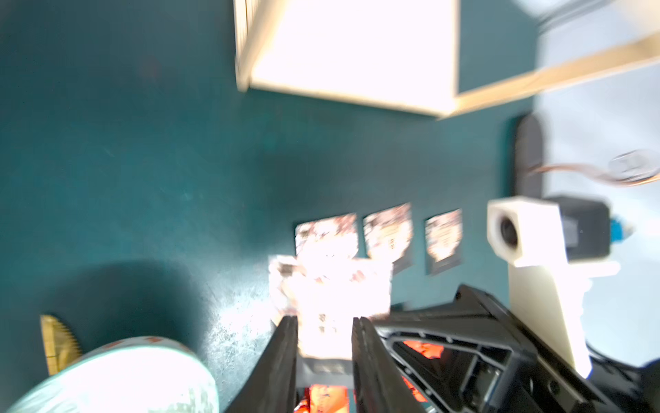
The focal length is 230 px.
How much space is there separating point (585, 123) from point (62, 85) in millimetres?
807

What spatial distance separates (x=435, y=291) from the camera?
37.8 centimetres

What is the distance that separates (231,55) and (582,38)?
0.70m

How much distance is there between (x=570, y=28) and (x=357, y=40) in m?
0.57

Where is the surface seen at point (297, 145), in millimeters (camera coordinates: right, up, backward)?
(-31, 56, -252)

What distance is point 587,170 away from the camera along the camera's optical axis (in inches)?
19.04

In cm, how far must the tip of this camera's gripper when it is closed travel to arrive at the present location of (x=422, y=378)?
10.0

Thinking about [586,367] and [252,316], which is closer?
[586,367]

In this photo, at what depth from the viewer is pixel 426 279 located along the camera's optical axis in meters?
0.37

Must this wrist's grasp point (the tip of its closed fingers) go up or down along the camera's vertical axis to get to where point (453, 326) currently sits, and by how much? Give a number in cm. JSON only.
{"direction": "down", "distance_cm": 2.9}

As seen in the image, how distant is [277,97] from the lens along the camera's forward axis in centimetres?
23.9

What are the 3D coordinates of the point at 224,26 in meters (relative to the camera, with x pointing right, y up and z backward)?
(-0.094, 0.149, -0.212)

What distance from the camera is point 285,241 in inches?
9.84

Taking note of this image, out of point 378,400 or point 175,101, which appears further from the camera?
point 175,101

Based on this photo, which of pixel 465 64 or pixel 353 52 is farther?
pixel 465 64

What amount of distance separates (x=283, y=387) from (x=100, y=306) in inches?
7.63

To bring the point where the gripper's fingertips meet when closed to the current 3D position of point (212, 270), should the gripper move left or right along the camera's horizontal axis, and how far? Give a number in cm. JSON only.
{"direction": "left", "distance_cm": 10.7}

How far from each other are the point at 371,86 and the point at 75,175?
277 millimetres

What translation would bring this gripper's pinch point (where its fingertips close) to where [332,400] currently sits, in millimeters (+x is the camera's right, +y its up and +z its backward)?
(6, -162, -167)

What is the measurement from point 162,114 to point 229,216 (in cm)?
9.7

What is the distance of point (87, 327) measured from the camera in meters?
0.18

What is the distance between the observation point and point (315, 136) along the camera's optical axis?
26.2 cm

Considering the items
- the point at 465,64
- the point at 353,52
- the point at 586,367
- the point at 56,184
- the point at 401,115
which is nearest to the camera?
the point at 586,367

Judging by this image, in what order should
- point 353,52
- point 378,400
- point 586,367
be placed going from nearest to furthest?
point 378,400 < point 586,367 < point 353,52

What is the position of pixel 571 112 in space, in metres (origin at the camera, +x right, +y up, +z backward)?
(0.535, 0.179, -0.502)

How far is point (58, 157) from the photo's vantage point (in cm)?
16.5

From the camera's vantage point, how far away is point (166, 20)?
0.627 ft
